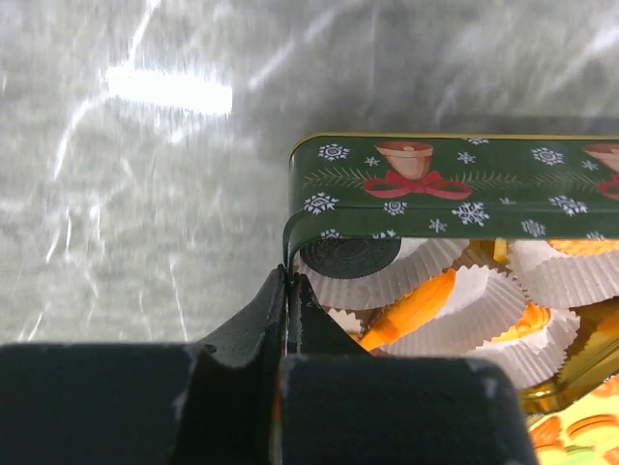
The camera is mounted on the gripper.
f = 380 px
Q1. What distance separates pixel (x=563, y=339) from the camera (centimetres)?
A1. 21.2

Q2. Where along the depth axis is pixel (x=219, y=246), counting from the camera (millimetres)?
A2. 209

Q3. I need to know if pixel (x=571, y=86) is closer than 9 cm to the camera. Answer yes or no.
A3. no

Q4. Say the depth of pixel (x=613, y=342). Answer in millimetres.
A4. 197

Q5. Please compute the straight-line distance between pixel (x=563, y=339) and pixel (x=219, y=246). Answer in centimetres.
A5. 20.0

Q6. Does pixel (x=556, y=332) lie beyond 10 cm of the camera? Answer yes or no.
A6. yes

